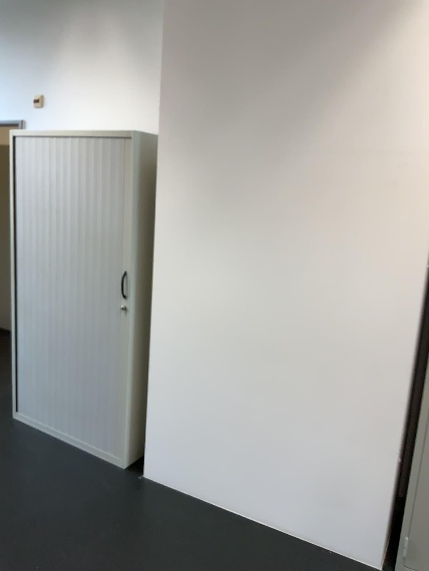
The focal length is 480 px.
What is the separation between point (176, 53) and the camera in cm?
229

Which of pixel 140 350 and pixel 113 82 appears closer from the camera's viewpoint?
pixel 140 350

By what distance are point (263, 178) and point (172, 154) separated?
510 millimetres

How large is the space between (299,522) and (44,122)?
3.03m

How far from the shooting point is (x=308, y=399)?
2209 millimetres

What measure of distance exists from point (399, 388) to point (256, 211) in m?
0.99

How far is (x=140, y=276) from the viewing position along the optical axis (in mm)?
2572

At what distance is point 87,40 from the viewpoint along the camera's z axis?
3.14 metres

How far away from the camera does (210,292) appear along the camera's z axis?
7.81 ft

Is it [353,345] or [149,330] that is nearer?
[353,345]

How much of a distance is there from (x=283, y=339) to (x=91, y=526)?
4.19 feet

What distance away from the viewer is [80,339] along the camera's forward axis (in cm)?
286

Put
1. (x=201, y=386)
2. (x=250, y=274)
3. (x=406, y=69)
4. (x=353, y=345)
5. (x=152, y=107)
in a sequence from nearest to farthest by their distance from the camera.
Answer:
(x=406, y=69), (x=353, y=345), (x=250, y=274), (x=201, y=386), (x=152, y=107)

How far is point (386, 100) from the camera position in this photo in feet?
6.17

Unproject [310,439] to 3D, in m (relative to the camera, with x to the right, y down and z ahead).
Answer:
(0.45, 0.75, 2.23)

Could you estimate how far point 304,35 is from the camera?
6.57 feet

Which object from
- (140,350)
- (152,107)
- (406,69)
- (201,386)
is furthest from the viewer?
(152,107)

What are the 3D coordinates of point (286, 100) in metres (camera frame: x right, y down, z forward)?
(0.31, -0.78, 2.07)

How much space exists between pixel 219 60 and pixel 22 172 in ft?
4.86

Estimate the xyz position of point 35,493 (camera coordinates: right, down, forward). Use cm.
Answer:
(-92, 111, 247)

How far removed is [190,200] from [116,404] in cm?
126

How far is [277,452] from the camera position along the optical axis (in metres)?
2.32

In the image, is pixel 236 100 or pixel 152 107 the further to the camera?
pixel 152 107
